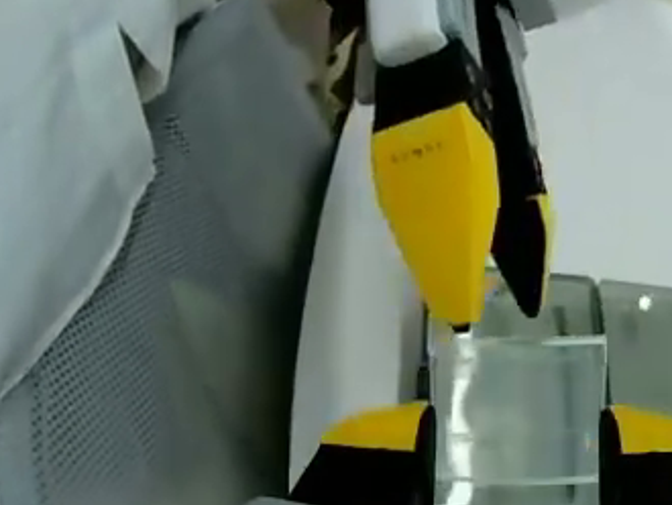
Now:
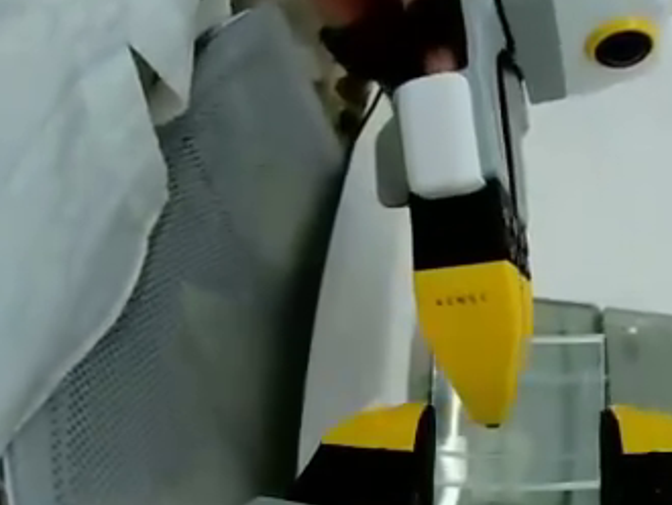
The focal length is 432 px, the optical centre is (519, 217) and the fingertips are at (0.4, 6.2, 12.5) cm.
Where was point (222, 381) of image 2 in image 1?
[212, 376]
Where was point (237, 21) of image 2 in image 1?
[221, 7]
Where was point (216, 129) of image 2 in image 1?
[203, 113]
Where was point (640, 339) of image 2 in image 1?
[639, 314]
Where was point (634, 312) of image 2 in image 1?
[631, 284]
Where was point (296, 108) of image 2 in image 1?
[287, 101]
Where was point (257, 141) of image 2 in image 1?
[244, 128]
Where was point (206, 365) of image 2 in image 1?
[197, 362]
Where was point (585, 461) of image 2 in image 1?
[587, 441]
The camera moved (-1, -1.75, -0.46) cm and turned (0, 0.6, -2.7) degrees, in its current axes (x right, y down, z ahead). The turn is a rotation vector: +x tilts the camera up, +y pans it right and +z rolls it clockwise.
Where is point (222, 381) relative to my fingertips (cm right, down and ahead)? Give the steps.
In image 1: (212, 376)
Lens distortion: too large to triangulate
Estimated depth ≈ 19.1 cm
Right of the camera ≈ -16.9 cm
Down from the camera ≈ 9.4 cm
Offset = (right, down, depth) - fingertips = (-16.9, 9.4, 19.1) - (0.4, 6.2, 12.5) = (-17.3, 3.2, 6.6) cm
If I closed now, would that point be between the fingertips? no
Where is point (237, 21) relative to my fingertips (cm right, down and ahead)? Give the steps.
In image 1: (221, 7)
Lens distortion: too large to triangulate
Estimated depth ≈ 19.3 cm
Right of the camera ≈ -16.4 cm
Down from the camera ≈ -11.4 cm
Offset = (right, down, depth) - fingertips = (-16.4, -11.4, 19.3) - (0.4, 6.2, 12.5) = (-16.8, -17.6, 6.8) cm
If I closed now, would that point be between the fingertips? no
